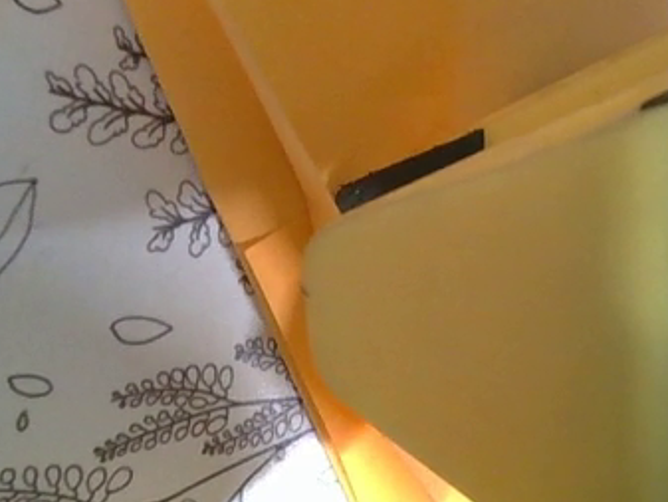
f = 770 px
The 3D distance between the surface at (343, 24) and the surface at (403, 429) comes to 60 mm.
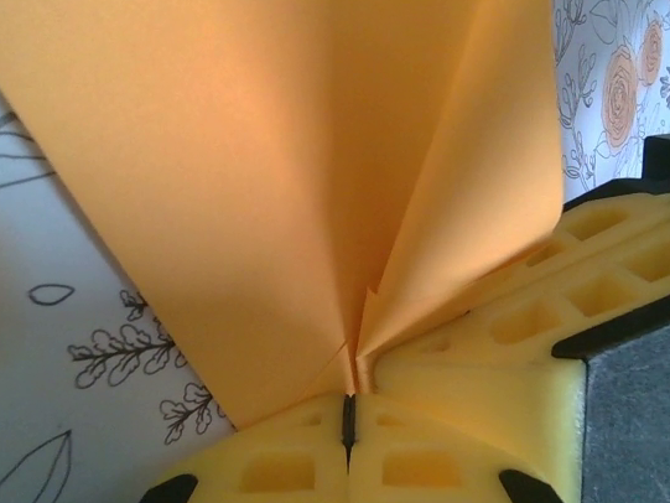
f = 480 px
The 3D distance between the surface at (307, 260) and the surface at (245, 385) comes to 23 mm.
